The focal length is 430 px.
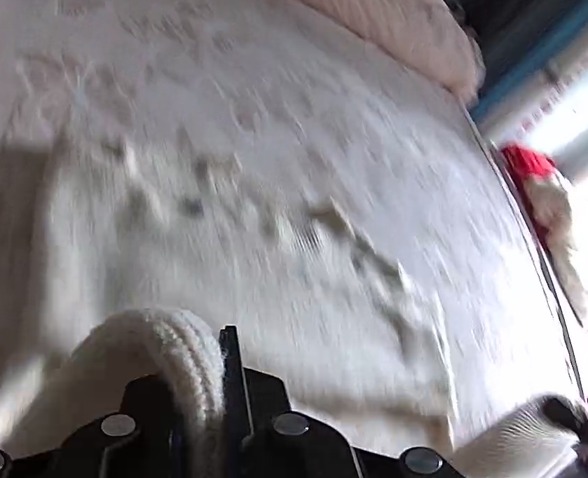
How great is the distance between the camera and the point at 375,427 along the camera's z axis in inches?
14.73

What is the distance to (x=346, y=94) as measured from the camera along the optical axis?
0.82 metres

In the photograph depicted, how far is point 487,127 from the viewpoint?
2.02 metres

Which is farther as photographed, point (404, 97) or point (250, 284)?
point (404, 97)

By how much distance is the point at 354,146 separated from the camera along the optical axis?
70.9 cm

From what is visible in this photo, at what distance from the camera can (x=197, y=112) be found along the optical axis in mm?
482

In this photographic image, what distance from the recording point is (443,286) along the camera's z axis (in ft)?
2.21

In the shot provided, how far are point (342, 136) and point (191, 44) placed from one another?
0.920 ft

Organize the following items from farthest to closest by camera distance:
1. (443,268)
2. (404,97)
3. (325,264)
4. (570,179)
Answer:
(570,179)
(404,97)
(443,268)
(325,264)

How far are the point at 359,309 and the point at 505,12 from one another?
224.7cm

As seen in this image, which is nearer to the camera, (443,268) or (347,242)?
(347,242)

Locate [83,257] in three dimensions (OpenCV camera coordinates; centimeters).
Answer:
(-14.8, 1.4, 28.0)

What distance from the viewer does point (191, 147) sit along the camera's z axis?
44.5 centimetres

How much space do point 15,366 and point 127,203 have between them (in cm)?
16.5

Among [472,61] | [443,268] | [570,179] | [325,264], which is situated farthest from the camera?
[570,179]

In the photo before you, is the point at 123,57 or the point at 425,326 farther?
the point at 425,326

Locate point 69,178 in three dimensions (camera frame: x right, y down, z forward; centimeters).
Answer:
(-17.3, -4.8, 30.3)

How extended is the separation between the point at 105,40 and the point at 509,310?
2.891 feet

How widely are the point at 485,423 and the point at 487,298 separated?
0.914 ft

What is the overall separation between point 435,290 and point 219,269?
403 millimetres

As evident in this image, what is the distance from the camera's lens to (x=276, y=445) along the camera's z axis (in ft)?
0.25

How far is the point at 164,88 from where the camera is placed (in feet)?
1.53

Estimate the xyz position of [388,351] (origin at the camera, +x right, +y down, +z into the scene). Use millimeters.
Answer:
(106, 120, 452)
